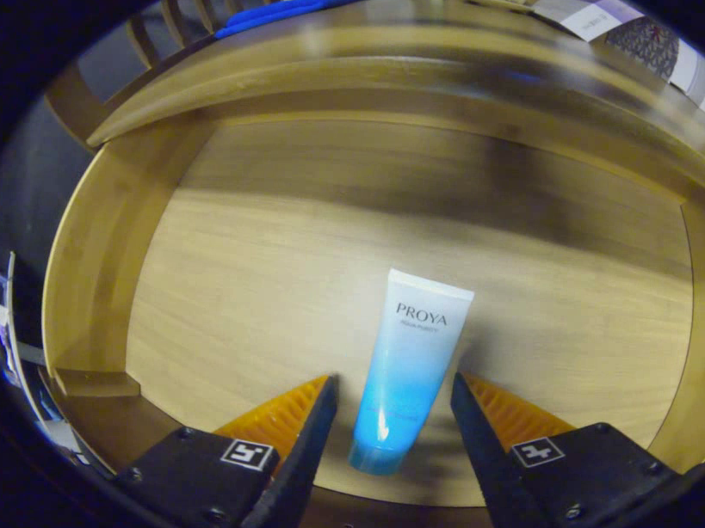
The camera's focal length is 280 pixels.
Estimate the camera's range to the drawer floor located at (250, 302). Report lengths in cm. About 17.0 centimeters
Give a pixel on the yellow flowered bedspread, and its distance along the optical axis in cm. I'd need a view that shows the yellow flowered bedspread, and this one doesn't.
